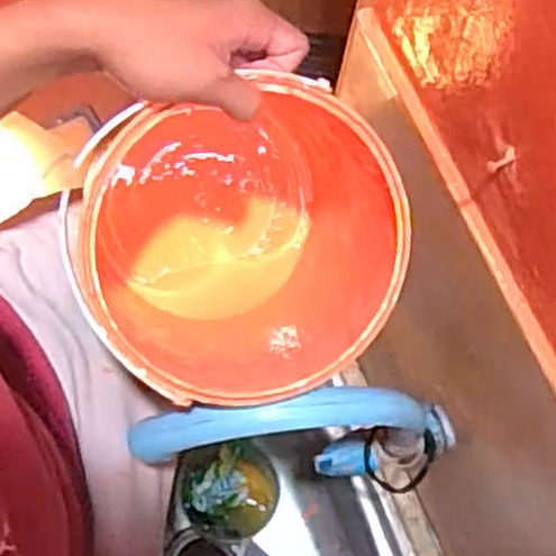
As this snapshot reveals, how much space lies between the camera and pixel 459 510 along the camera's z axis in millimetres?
857

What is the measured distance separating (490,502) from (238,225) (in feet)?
1.372

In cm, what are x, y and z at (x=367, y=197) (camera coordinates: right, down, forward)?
(5.7, -5.2, 53.2)

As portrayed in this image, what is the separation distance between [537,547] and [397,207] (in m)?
0.495

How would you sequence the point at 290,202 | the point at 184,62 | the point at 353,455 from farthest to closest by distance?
the point at 353,455 → the point at 290,202 → the point at 184,62

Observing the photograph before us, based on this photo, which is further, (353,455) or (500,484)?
(500,484)

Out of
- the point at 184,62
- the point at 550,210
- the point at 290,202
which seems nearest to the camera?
the point at 184,62

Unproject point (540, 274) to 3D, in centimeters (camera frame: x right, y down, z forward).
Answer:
(15.4, -0.3, 49.7)

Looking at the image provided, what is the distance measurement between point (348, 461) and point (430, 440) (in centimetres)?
6.9

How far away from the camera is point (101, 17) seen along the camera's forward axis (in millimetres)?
395

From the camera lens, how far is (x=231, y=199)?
623 mm

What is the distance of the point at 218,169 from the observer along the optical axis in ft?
2.015

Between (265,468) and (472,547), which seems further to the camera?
(265,468)

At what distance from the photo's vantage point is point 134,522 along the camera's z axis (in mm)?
588

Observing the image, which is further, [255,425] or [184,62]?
[255,425]

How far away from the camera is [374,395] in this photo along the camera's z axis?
0.526 meters

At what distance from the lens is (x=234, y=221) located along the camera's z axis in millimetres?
627

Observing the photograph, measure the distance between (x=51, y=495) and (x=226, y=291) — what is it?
0.233 meters

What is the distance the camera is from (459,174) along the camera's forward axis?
1.843ft

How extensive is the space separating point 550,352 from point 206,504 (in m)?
0.545

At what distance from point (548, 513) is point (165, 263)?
0.466 m

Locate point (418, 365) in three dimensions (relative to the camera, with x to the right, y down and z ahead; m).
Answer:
(0.142, 0.088, 0.861)

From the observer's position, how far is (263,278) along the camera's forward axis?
63.2 centimetres
